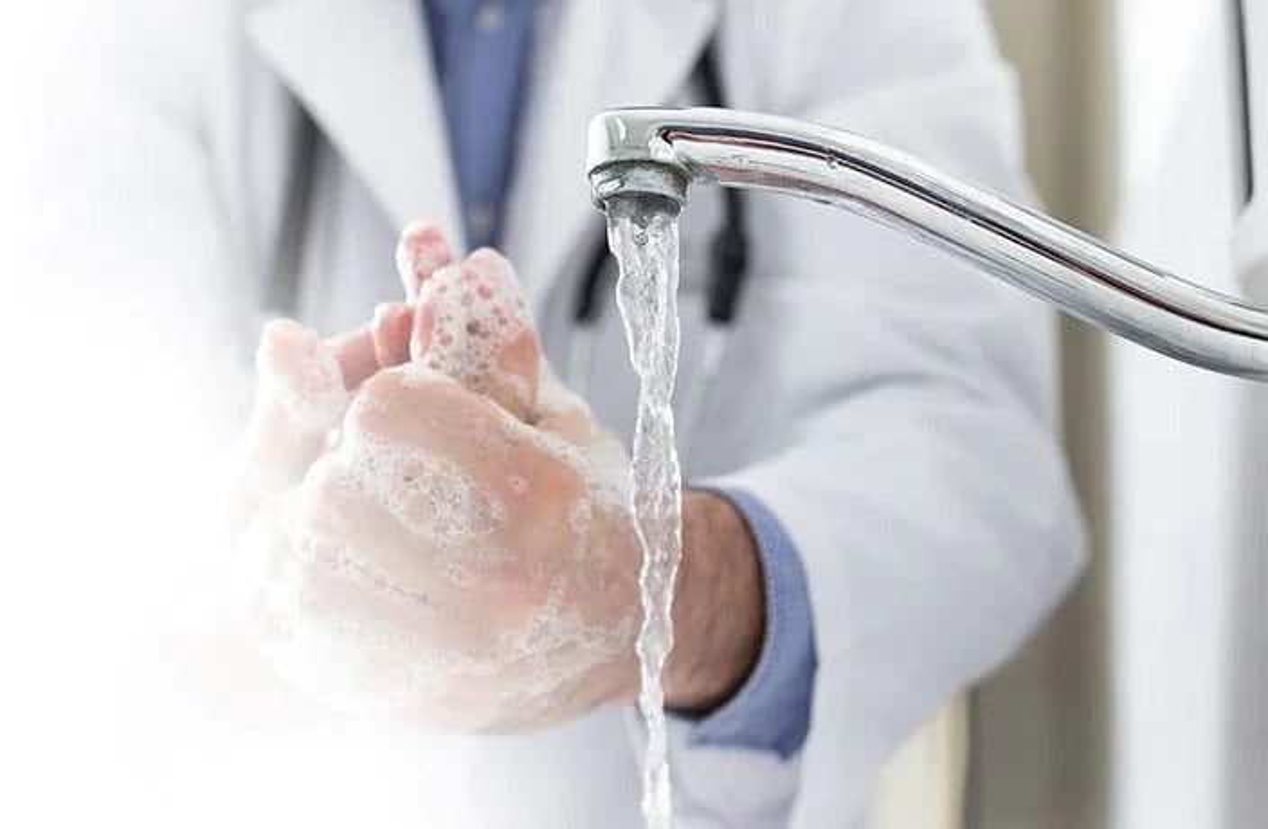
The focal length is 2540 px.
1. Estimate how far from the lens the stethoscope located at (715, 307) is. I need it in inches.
Approximately 36.0 inches.
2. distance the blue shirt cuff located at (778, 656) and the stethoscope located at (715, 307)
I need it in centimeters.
Approximately 15.0 centimeters.
